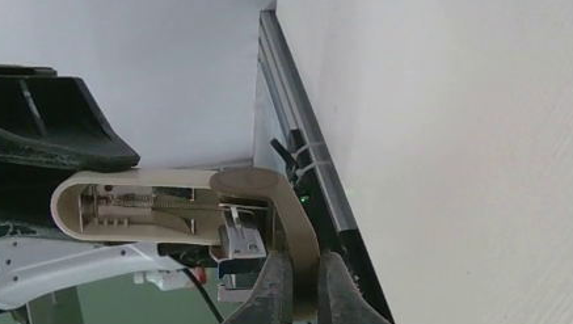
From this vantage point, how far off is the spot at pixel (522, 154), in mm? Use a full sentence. The estimated depth of the spot at pixel (522, 154) from the camera is 242 mm.
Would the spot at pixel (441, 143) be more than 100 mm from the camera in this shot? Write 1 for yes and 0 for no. 1
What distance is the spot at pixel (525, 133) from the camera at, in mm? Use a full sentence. The spot at pixel (525, 133) appears at a camera distance of 240 mm.
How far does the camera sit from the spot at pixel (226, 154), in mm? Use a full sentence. Looking through the camera, the spot at pixel (226, 154) is about 928 mm away.
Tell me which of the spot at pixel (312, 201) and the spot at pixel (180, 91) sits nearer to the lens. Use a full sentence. Of the spot at pixel (312, 201) and the spot at pixel (180, 91), nearest the camera position is the spot at pixel (312, 201).
